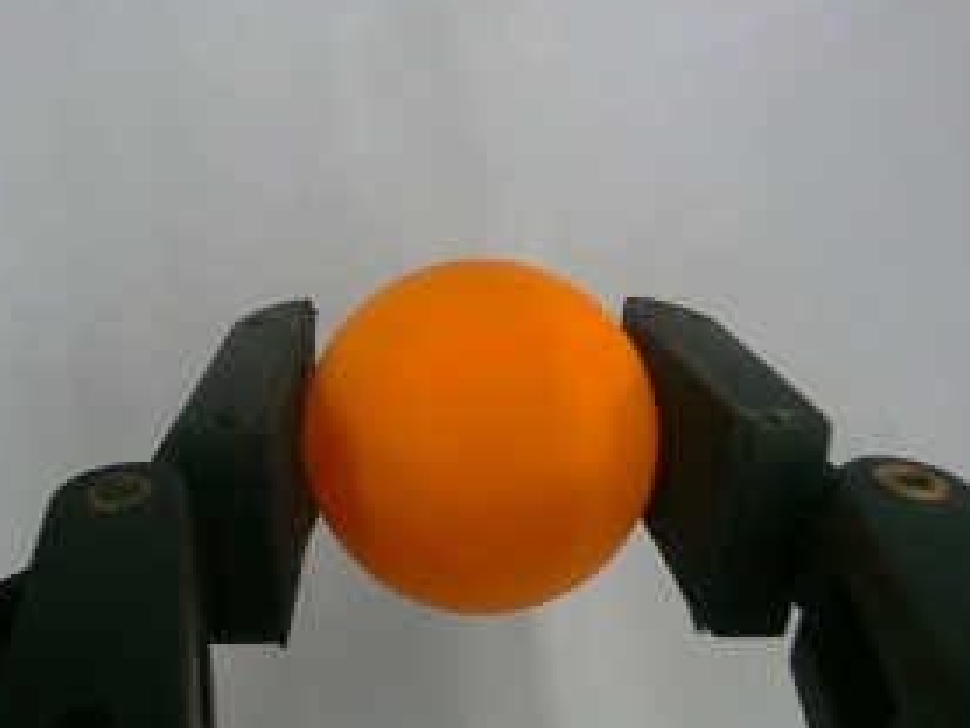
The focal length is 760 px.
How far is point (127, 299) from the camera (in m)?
0.182
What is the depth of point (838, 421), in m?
0.167
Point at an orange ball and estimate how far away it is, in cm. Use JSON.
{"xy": [481, 421], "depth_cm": 8.6}
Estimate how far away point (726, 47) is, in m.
0.176
